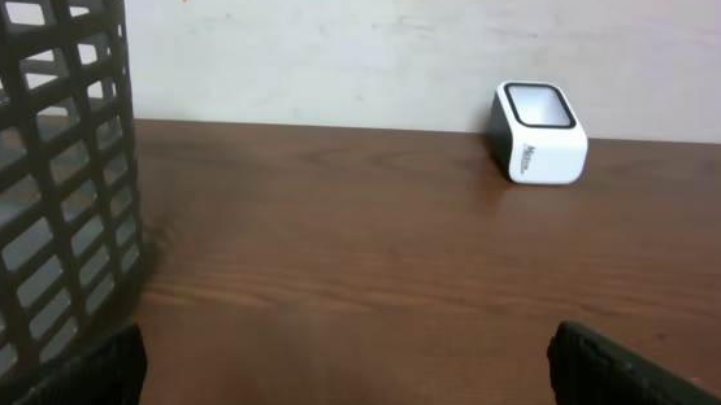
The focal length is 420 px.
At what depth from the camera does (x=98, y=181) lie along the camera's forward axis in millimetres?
226

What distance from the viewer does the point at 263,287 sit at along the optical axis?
0.338 metres

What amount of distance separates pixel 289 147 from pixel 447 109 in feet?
0.772

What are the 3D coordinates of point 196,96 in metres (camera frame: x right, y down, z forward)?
(-0.235, -0.152, 0.591)

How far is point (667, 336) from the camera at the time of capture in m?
0.323

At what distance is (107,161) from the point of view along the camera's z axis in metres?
0.230

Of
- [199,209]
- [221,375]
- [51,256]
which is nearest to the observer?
[51,256]

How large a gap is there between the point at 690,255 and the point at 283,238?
1.264 ft

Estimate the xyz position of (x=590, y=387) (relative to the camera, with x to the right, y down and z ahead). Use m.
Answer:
(0.043, 0.034, 0.080)

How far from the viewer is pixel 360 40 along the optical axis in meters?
0.558

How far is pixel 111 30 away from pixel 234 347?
0.210 meters

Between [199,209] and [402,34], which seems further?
[402,34]

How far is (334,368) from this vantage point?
0.282 meters

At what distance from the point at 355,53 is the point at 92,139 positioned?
1.349 feet

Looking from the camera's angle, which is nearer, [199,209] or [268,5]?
[199,209]

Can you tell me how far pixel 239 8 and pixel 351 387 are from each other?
476mm

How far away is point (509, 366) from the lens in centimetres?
29.2

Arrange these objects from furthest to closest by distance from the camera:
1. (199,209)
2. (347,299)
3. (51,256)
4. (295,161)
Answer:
(295,161), (199,209), (347,299), (51,256)

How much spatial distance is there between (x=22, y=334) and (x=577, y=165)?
52.0 centimetres

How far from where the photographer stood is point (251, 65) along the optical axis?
57.0 cm

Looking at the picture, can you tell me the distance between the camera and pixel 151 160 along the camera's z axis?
504 mm

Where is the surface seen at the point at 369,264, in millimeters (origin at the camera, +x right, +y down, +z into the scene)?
(7, 54, 371)
